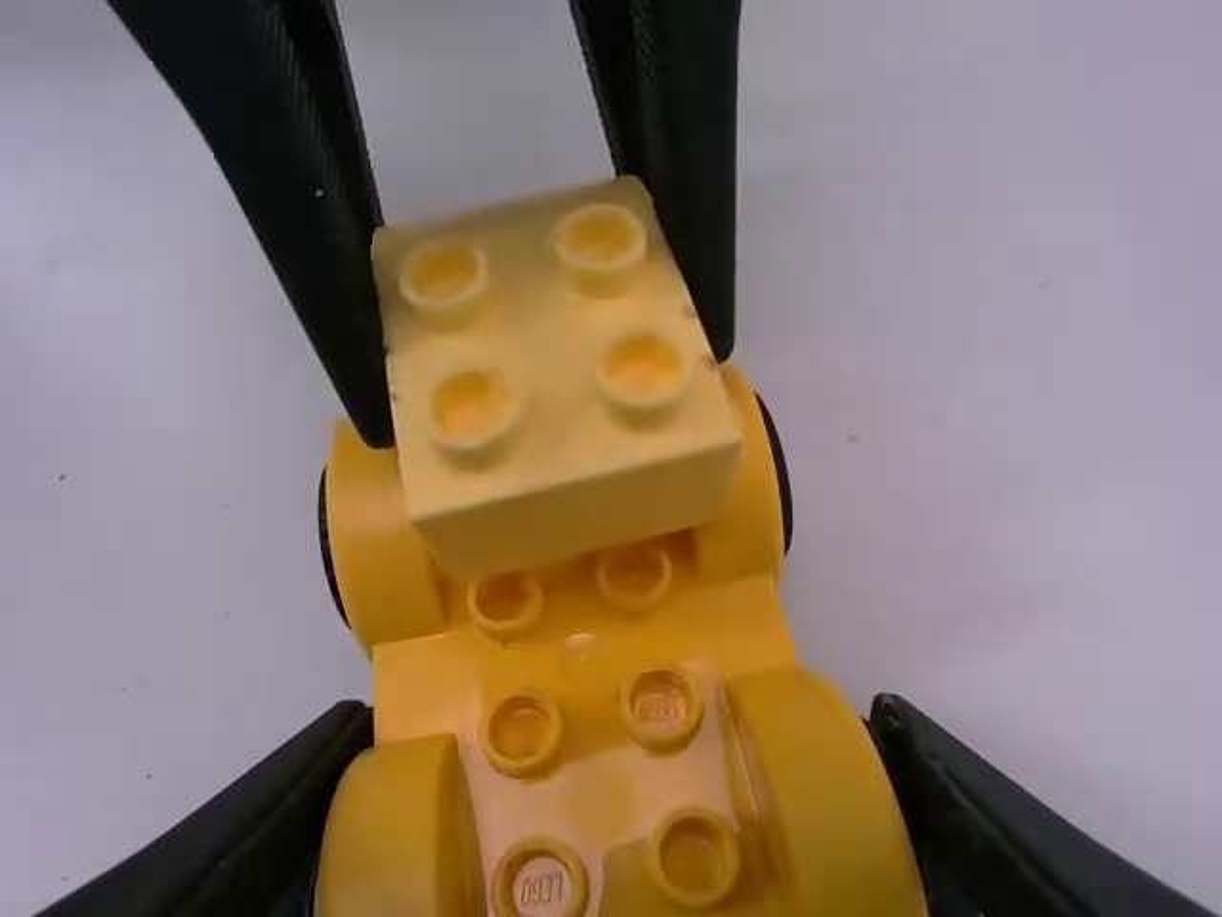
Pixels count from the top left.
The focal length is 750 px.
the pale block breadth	3.2 cm.
